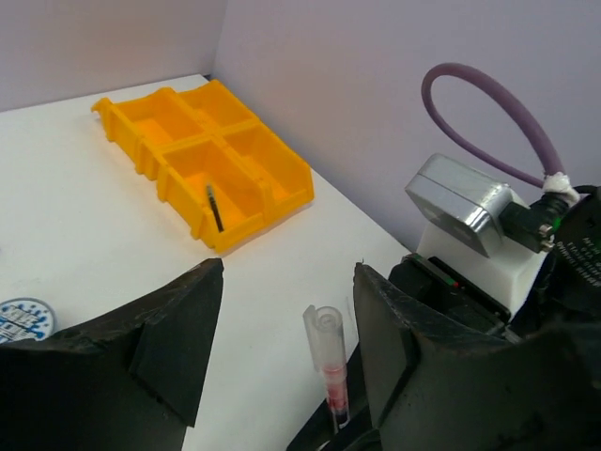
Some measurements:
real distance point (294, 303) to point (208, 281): 459mm.
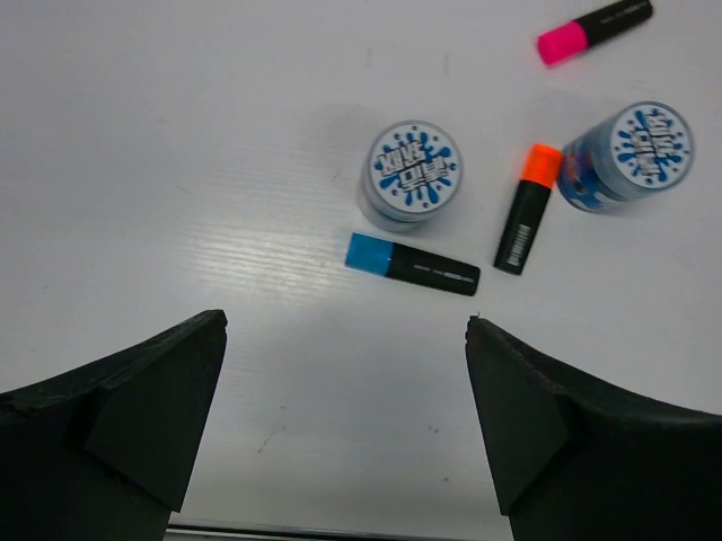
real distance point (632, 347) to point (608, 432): 355mm.
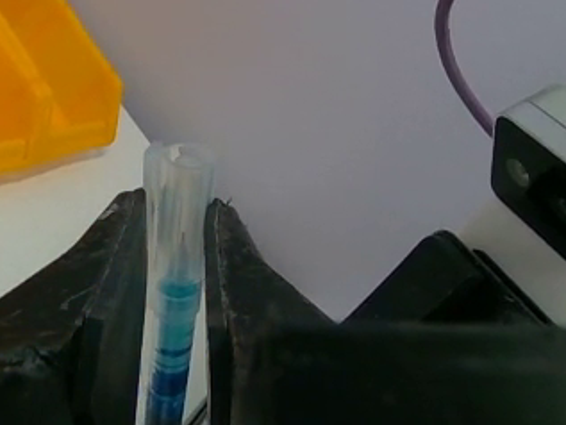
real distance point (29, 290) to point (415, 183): 704mm.
